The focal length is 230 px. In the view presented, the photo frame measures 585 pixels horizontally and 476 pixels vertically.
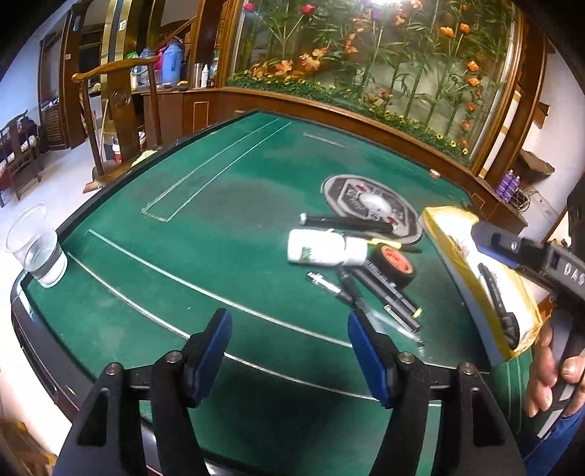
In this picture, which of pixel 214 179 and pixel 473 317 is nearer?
pixel 473 317

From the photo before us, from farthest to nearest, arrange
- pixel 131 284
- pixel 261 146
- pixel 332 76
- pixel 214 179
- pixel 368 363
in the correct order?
pixel 332 76 > pixel 261 146 > pixel 214 179 > pixel 131 284 > pixel 368 363

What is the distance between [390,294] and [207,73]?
166.6 cm

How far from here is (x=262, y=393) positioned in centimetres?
14.5

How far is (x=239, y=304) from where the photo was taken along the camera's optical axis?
195mm

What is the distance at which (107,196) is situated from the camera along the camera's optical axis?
248 mm

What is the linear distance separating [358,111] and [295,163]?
3.508 ft

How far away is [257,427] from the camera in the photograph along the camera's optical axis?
0.126 meters

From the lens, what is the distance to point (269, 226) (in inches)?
10.72

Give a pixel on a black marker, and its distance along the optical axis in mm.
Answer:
[347, 223], 291 mm

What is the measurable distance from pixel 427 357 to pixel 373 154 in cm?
55.5

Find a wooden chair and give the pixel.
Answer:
[117, 110]

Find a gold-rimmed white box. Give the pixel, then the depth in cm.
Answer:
(457, 234), 34.0 cm

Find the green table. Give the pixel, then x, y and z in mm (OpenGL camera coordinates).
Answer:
[219,227], at (-82, 30, -255)

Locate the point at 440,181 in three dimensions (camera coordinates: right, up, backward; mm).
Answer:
(500, 234, -591)

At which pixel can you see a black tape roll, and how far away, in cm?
(395, 266), 22.5 cm

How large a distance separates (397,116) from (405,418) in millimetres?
1492

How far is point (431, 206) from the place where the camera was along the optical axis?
1.410 ft

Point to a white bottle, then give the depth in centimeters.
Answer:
[325, 251], 21.7 centimeters

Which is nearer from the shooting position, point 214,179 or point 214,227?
point 214,227

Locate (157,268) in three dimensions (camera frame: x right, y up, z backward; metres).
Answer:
(-0.134, -0.016, -0.200)

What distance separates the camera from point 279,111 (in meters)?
1.183

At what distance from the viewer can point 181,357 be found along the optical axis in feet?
0.237
